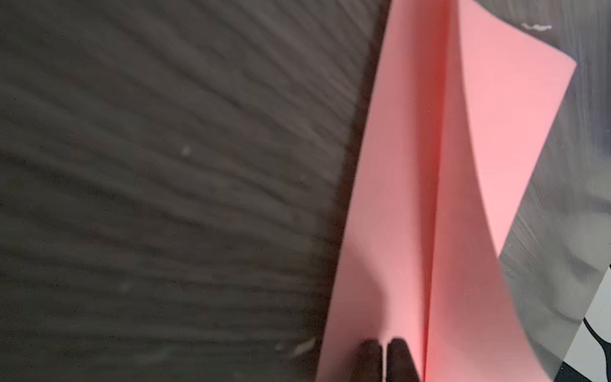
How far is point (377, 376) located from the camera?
7.7 cm

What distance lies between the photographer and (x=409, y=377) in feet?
0.246

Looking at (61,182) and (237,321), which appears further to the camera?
(237,321)

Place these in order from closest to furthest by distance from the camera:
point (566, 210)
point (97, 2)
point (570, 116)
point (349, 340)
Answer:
1. point (97, 2)
2. point (349, 340)
3. point (570, 116)
4. point (566, 210)

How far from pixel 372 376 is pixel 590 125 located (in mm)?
194

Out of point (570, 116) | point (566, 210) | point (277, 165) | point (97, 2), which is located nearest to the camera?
point (97, 2)

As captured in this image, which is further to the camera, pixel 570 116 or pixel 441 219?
pixel 570 116

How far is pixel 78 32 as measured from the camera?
0.044 meters

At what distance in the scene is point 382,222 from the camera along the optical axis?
83 mm

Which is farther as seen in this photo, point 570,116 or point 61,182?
point 570,116

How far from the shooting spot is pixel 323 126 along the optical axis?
0.066m

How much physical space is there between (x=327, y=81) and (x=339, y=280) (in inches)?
1.78

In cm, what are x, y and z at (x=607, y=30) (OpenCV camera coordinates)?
(14.9, -7.4, 13.2)

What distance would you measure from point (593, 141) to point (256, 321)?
229 millimetres

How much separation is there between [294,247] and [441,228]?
47mm

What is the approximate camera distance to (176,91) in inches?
2.02

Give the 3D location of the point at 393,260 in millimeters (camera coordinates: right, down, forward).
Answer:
(25, 18, 90)

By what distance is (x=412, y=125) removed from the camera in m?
0.076

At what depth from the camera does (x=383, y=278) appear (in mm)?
90

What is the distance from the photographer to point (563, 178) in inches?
6.67

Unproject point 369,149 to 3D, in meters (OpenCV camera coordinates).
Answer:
(0.015, -0.009, 0.073)

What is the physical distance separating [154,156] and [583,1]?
154 mm
